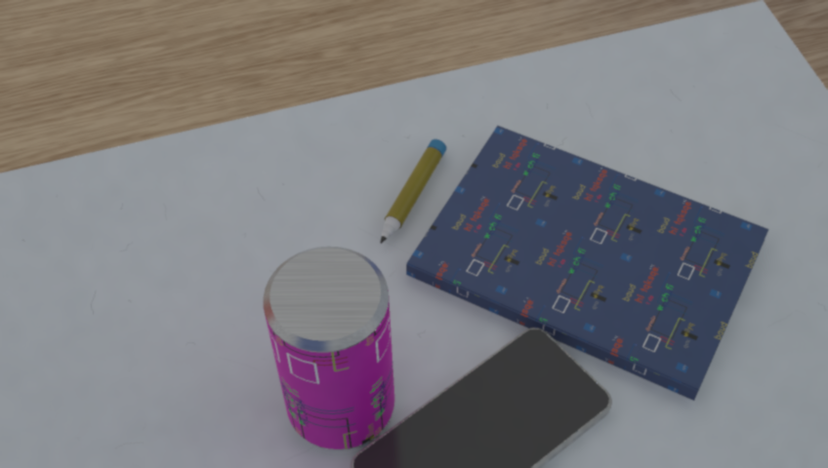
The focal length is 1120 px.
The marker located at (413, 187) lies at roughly 767 mm from the camera.
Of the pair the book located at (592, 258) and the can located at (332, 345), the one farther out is the book.
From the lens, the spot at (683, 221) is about 746 mm away.
